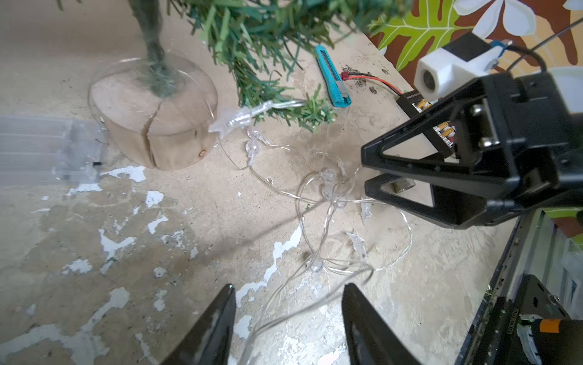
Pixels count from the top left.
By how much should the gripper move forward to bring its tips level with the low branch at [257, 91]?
0.071 meters
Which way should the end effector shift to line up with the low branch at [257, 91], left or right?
left
